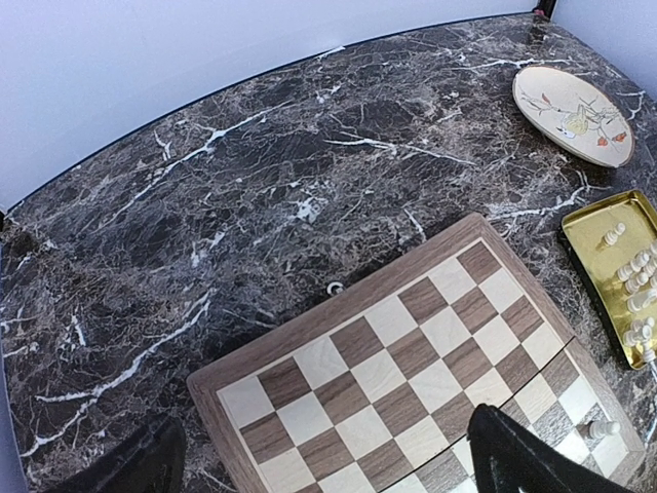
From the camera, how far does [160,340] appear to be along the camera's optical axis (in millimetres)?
288

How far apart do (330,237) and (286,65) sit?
0.307 m

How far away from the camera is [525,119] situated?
38.9cm

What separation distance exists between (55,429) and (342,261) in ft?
1.088

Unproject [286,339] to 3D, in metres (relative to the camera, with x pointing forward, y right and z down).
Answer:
(0.258, -0.025, 0.068)

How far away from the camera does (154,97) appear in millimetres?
424

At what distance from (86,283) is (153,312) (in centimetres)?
9.8

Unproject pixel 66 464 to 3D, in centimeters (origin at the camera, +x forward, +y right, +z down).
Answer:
(23.0, -24.1, 20.6)

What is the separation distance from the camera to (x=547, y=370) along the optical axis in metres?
0.225

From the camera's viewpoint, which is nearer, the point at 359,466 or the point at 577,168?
the point at 359,466

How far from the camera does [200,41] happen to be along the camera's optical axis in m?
0.395

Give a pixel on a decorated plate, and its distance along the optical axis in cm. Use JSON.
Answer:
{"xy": [572, 113], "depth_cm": 37.9}

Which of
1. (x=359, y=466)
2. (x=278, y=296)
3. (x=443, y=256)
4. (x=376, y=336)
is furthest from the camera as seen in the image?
(x=278, y=296)

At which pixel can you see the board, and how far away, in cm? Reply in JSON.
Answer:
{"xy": [400, 359], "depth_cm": 24.4}

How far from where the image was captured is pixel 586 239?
0.299 meters

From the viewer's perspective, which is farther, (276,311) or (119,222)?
(119,222)

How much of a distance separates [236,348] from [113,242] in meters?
0.189

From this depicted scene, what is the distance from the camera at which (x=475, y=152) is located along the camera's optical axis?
36.4cm

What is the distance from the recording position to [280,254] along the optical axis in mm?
320
